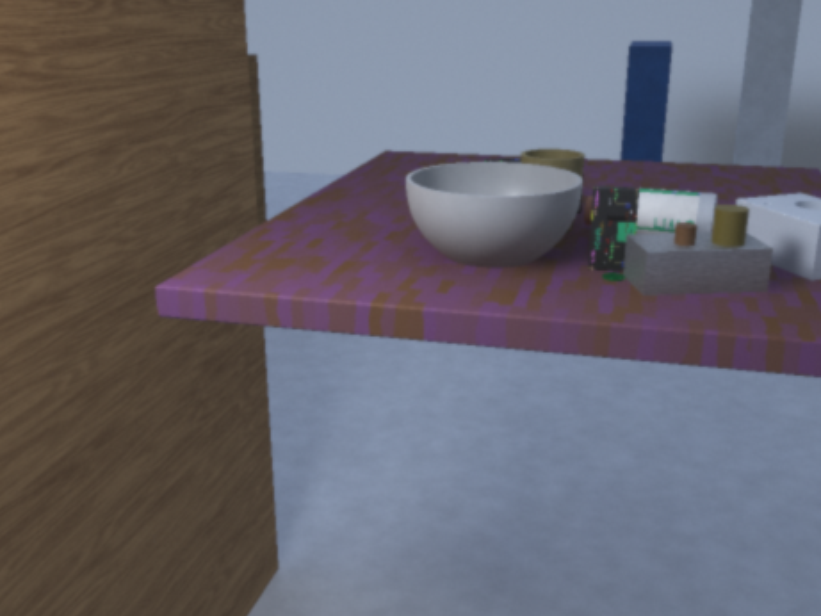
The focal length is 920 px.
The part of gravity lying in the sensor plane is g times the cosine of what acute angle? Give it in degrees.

19

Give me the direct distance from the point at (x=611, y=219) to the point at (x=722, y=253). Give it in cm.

10.6

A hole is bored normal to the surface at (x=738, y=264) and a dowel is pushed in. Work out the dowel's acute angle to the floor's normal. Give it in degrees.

90

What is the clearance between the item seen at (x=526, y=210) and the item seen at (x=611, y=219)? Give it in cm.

1.4

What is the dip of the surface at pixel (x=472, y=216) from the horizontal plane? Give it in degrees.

81

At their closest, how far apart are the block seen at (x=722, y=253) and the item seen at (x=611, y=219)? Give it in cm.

1.0

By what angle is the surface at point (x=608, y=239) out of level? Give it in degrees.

90

